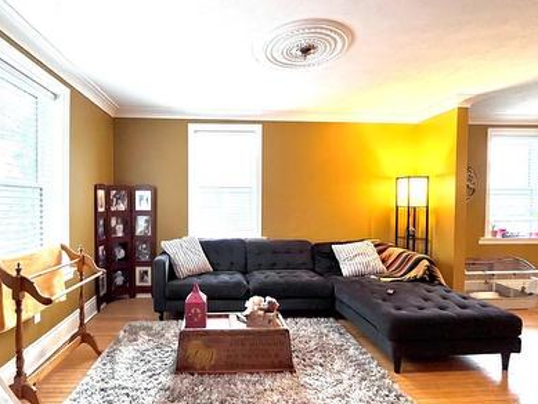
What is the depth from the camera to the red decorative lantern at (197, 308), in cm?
243.0
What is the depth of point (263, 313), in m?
2.480
